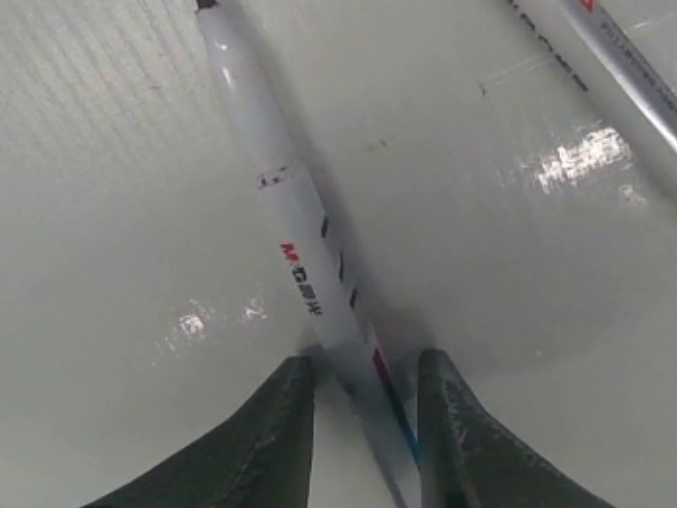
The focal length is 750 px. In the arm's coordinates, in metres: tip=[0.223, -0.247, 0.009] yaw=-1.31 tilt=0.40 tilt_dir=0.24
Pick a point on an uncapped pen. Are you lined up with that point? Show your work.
Uncapped pen: pixel (287, 214)
Spot straight below the gripper: (366, 365)
Offset right in the picture ≈ -0.013 m
Offset up in the picture ≈ 0.034 m
Picture right, in the arm's axes = (cos(yaw), sin(yaw)) = (cos(-1.31), sin(-1.31)) = (0.258, -0.966)
Picture up, in the arm's axes = (-sin(yaw), cos(yaw)) = (0.966, 0.258)
Move = offset right × picture right + offset up × picture up = -0.013 × (0.258, -0.966) + 0.034 × (0.966, 0.258) = (0.029, 0.021) m
Goal = tip + move = (0.223, -0.247) + (0.029, 0.021) = (0.252, -0.226) m
Distance to move = √(0.029² + 0.021²) = 0.036 m
Lined up (within 0.02 m)? 0.036 ≥ 0.02, so no
